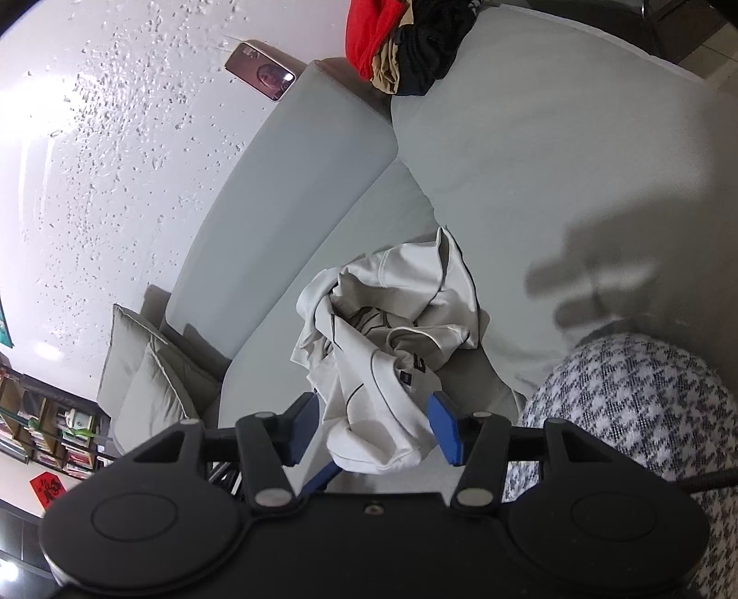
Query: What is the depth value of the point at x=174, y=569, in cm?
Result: around 3cm
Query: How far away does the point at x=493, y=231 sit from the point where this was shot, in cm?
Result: around 28cm
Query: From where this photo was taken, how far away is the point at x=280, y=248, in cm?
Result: around 74cm
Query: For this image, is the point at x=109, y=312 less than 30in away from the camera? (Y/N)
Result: N
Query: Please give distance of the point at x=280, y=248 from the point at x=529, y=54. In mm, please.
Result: around 627mm
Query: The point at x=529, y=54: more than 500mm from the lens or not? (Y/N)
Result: N
